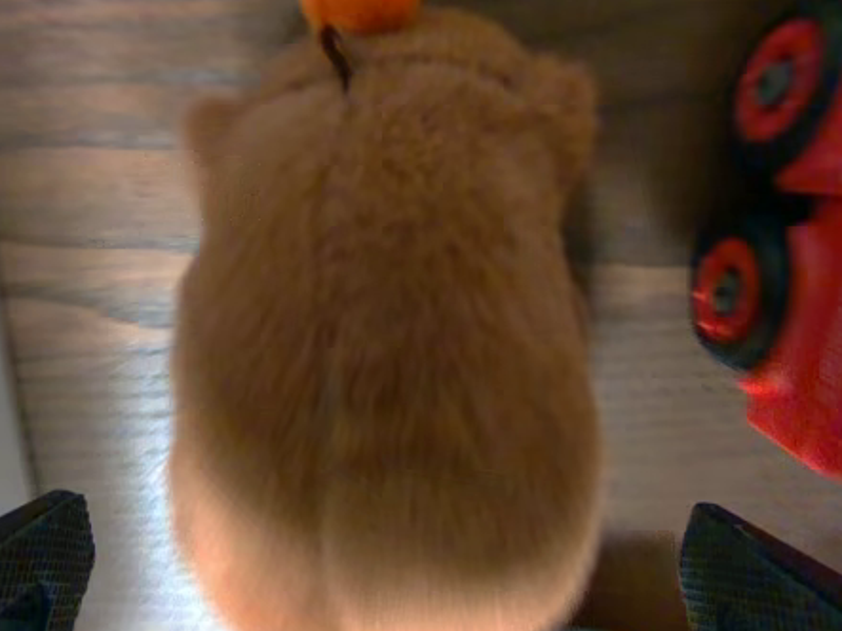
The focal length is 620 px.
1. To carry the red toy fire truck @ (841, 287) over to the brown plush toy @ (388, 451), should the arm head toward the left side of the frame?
yes
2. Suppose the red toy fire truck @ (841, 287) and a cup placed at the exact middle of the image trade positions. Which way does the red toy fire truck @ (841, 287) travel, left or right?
left
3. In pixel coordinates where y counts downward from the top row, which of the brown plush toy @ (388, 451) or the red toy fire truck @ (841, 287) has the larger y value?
the brown plush toy
